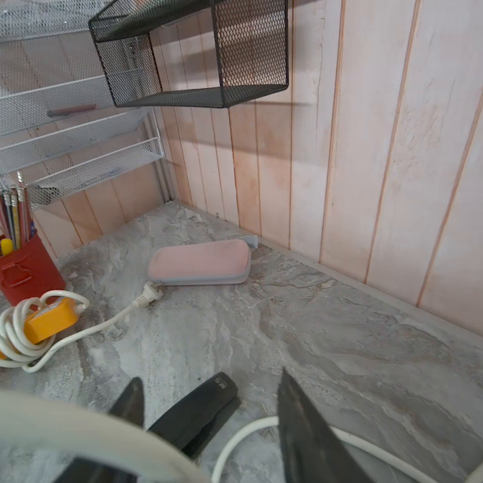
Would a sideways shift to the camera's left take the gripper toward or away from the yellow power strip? Toward.
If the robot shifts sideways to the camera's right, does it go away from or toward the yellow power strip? Away from.
